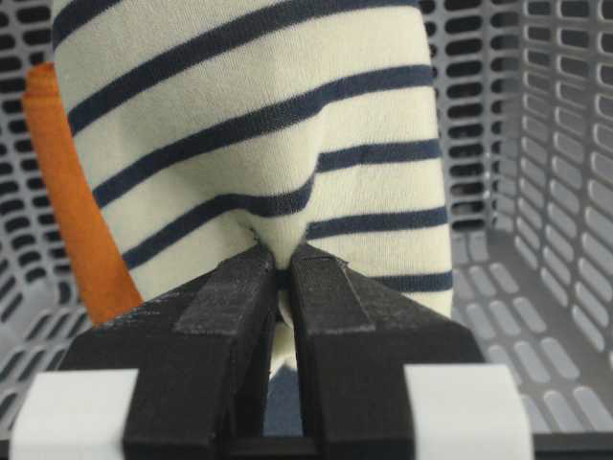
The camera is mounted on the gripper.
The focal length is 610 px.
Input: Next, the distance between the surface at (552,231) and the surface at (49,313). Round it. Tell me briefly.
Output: Measured point to point, the surface at (552,231) and the surface at (49,313) are 38 centimetres apart.
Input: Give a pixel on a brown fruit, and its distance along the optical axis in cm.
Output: I can't tell, because I don't see any brown fruit.
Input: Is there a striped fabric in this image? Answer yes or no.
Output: Yes.
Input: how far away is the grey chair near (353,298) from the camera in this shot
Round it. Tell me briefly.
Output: This image doesn't seem to have a grey chair in it.
